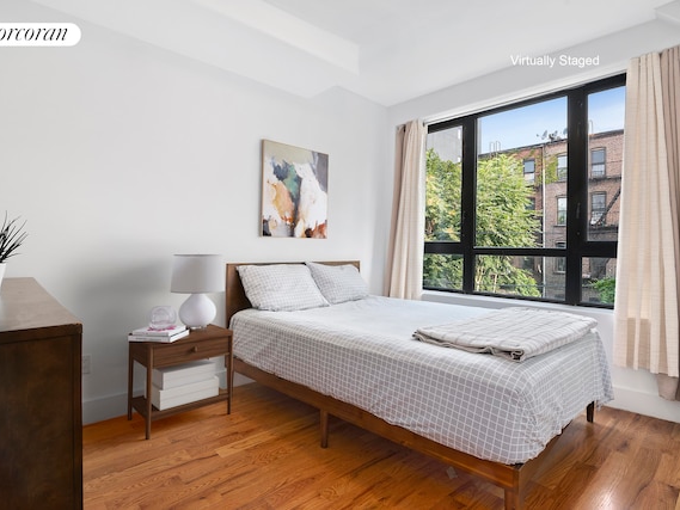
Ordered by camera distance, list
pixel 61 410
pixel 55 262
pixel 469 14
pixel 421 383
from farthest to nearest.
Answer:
pixel 469 14, pixel 55 262, pixel 421 383, pixel 61 410

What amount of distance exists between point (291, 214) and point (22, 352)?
106 inches

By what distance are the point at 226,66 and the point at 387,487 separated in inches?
113

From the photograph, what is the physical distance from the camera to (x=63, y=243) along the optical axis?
221cm

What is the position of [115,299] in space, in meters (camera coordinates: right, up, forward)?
(-1.42, -0.28, 2.42)

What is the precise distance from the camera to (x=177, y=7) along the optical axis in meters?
2.19

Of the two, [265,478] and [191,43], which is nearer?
[265,478]

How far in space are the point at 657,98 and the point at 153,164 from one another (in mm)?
3343

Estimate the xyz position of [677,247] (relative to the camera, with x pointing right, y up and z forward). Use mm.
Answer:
(2115, 45, 2464)

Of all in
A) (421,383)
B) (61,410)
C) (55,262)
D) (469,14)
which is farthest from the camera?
(469,14)

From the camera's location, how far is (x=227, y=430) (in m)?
2.26

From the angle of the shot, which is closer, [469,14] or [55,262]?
[55,262]

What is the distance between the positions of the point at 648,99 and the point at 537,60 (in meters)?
0.88

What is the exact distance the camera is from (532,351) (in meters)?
1.65

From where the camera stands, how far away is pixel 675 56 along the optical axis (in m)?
2.52

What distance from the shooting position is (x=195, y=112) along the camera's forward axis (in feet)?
8.98

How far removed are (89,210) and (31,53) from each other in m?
0.90

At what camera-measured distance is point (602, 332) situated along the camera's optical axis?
283cm

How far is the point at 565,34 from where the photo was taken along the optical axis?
9.16ft

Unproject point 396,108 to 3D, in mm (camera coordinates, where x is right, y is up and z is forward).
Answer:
(604, 1587, 4184)

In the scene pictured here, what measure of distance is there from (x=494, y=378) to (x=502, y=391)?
6 cm

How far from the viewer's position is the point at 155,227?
257 centimetres

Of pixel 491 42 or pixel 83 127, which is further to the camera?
pixel 491 42
